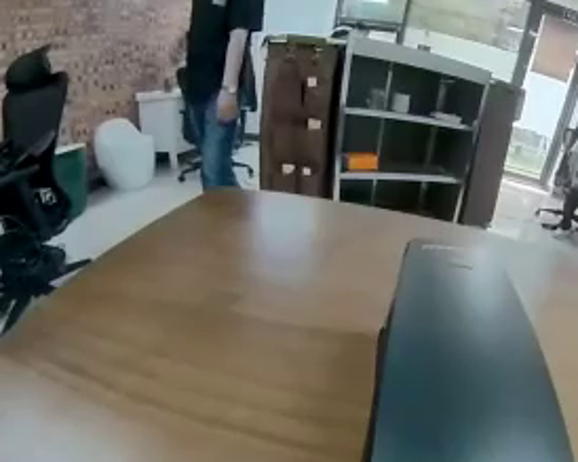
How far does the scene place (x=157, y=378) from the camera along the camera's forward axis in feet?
0.510

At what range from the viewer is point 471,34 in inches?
127.98

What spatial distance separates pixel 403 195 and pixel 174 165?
2.415 metres

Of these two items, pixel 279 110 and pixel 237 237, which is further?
pixel 279 110

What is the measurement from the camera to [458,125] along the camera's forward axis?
54.50 inches

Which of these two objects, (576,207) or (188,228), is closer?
(188,228)

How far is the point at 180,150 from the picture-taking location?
134.13 inches

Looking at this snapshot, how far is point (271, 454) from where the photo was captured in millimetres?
111

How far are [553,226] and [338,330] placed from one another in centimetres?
270.0

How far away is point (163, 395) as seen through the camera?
0.145 meters

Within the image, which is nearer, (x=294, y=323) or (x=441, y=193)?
(x=294, y=323)

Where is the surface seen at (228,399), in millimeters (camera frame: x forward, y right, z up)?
(139, -32, -72)

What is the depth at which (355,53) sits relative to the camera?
1199 millimetres

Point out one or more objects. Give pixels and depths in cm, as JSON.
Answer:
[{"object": "table", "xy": [167, 353], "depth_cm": 17.1}]

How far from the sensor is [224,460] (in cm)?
11.1

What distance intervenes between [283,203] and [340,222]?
76mm

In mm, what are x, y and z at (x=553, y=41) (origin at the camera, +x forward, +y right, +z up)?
(2768, 2657, 2494)

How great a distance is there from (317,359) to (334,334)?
0.021m
